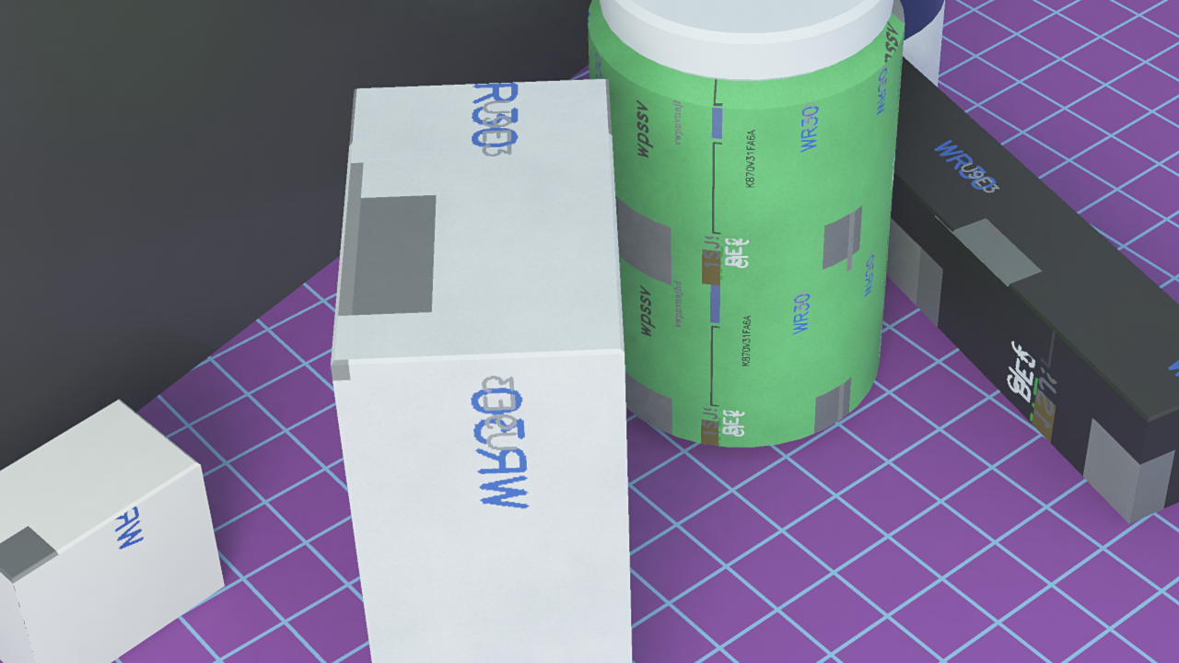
Prompt: Farther one, the surface at (1124,206) or the box at (484,374)?
Response: The surface at (1124,206).

Prompt: Farther one, the surface at (164,354) or the surface at (449,544)?
Response: The surface at (164,354).

Prompt: Farther one, the surface at (94,401) or the surface at (591,452)?
Response: The surface at (94,401).

Prompt: Checking: how far is the surface at (315,549) from my camera right now? A rough figure will do. Spell it out.
Response: Sixty-six centimetres.

